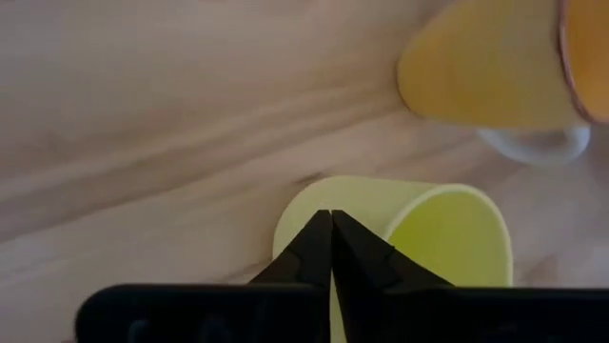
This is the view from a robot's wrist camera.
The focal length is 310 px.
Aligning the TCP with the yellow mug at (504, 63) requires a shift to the right.
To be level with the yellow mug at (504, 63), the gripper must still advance 0.05 m.
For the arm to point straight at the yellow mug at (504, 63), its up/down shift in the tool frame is 0.06 m up.
